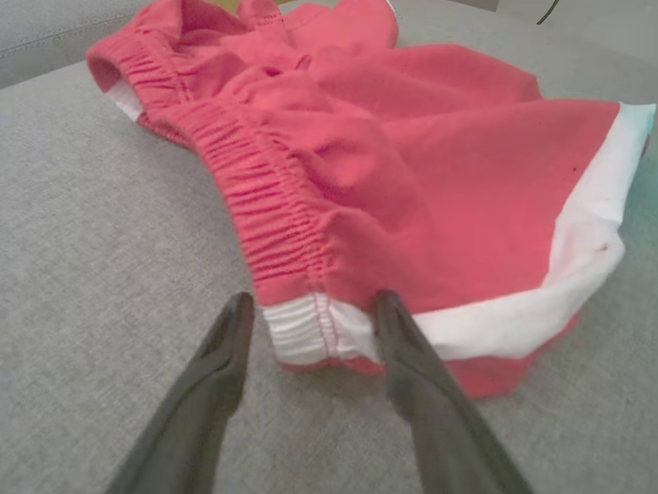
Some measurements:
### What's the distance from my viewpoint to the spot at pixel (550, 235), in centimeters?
I'd estimate 17.2 cm.

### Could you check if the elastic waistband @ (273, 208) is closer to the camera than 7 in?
yep

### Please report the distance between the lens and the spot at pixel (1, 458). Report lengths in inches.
The depth is 3.4 in.

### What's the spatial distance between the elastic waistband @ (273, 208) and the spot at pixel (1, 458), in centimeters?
About 9.5 cm, straight-line.

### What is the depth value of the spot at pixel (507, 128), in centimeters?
The depth is 17.6 cm.

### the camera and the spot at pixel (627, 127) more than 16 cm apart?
yep

